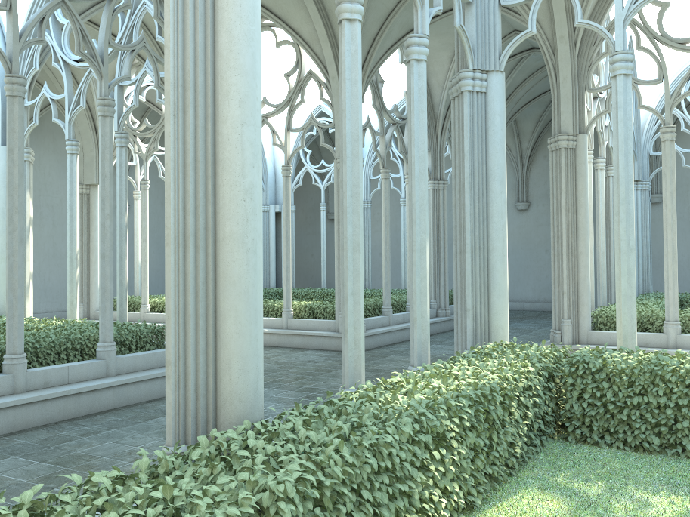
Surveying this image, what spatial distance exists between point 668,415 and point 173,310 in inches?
178

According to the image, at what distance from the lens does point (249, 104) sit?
3.90 metres

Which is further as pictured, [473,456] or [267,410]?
[267,410]

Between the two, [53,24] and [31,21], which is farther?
[53,24]

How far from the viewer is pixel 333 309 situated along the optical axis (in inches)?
591

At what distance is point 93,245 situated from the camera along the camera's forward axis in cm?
1858

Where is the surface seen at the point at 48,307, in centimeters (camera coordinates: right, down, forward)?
(-976, 162, 2236)

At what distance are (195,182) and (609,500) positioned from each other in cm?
362

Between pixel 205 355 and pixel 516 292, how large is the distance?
22.6 metres

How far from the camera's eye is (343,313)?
5516 mm

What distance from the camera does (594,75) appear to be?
13.9m

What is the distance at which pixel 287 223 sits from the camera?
15190 millimetres

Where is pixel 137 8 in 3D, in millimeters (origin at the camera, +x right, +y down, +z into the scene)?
(-3384, -4090, 10971)

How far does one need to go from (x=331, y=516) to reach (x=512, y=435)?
3.22 m

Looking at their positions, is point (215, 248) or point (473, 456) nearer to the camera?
point (215, 248)

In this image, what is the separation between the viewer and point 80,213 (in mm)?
18547

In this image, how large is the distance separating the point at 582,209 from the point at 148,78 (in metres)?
14.3

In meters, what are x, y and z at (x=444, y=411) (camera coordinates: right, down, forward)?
(0.65, 1.00, 4.36)

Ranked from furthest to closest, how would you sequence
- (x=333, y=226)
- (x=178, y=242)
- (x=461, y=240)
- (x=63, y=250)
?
1. (x=333, y=226)
2. (x=63, y=250)
3. (x=461, y=240)
4. (x=178, y=242)

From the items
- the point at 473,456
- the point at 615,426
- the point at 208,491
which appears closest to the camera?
the point at 208,491

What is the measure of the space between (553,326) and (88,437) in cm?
813

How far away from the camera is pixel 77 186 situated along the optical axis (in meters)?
12.0

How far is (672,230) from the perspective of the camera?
11.0 metres
